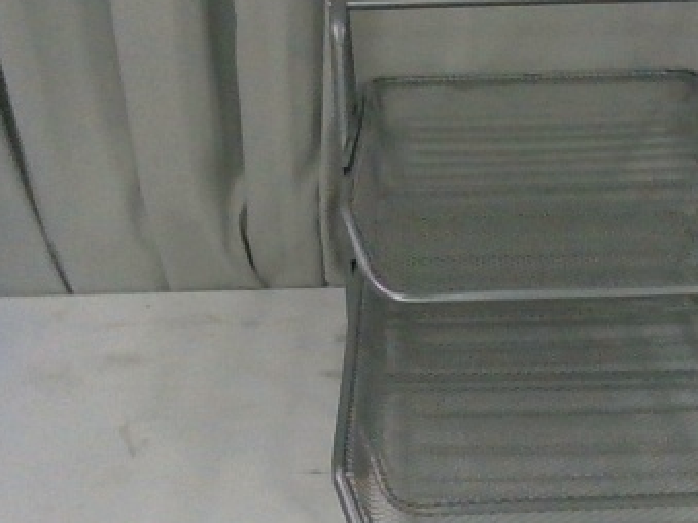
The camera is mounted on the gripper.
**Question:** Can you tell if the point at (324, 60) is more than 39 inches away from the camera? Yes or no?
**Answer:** no

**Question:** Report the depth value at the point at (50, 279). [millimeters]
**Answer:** 750 millimeters

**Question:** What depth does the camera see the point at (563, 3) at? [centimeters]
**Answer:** 53.4 centimeters

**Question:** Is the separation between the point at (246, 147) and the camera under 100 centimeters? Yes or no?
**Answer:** yes

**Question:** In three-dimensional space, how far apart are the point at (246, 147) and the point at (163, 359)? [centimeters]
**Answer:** 18.0 centimeters

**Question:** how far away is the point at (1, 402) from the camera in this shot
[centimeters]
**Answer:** 60.8 centimeters

